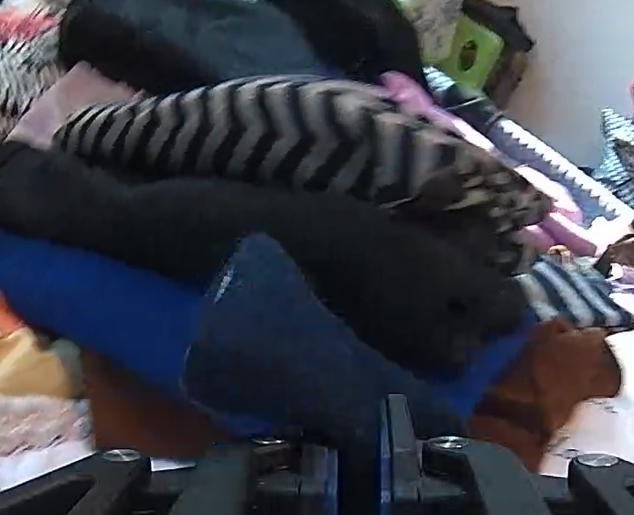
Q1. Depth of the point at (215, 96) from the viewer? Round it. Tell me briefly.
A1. The point at (215, 96) is at a depth of 0.37 meters.

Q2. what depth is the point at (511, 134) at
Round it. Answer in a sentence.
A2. In camera coordinates, the point at (511, 134) has a depth of 1.02 meters.

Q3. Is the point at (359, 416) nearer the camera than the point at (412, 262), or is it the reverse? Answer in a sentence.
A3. In the depth comparison of the point at (359, 416) and the point at (412, 262), the closer one is the point at (359, 416).

